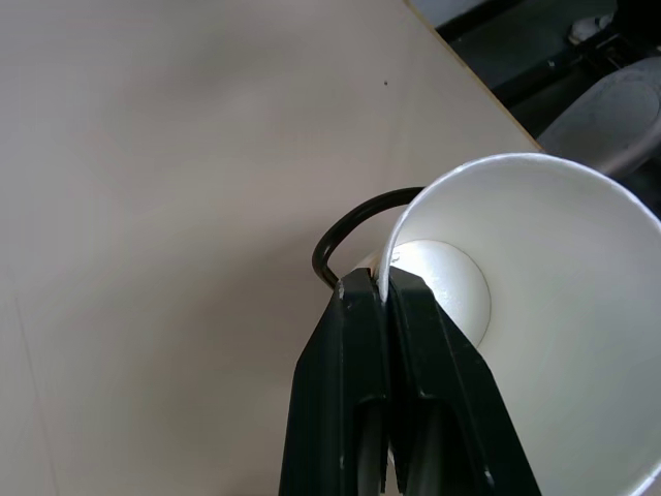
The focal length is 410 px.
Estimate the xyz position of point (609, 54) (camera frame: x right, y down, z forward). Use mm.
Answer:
(631, -444, 910)

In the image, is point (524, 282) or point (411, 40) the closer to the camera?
point (524, 282)

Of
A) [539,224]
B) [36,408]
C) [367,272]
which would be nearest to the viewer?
[367,272]

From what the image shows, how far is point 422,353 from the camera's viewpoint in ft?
0.21

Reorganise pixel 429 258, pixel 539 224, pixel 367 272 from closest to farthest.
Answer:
pixel 367 272 → pixel 539 224 → pixel 429 258

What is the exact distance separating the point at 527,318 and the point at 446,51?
239mm

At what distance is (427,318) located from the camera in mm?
69

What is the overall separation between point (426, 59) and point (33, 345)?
355mm

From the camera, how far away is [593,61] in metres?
0.93

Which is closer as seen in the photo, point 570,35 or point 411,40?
point 411,40

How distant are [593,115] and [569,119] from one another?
3.3cm

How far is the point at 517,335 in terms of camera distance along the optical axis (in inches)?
5.42

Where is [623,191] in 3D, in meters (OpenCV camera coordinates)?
(0.063, -0.013, 0.086)

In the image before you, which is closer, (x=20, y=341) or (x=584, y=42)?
(x=20, y=341)

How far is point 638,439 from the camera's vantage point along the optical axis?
8.4 cm

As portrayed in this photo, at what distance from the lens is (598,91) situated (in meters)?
0.43

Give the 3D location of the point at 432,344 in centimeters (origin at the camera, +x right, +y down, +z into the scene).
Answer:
(1.6, 1.5, 6.5)

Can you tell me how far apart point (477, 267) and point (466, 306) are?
1.5 centimetres

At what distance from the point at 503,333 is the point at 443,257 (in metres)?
0.03

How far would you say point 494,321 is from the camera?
0.15 m

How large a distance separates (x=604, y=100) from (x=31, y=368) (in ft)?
1.86

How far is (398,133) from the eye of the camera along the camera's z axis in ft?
0.94

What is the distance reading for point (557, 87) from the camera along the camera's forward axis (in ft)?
3.16
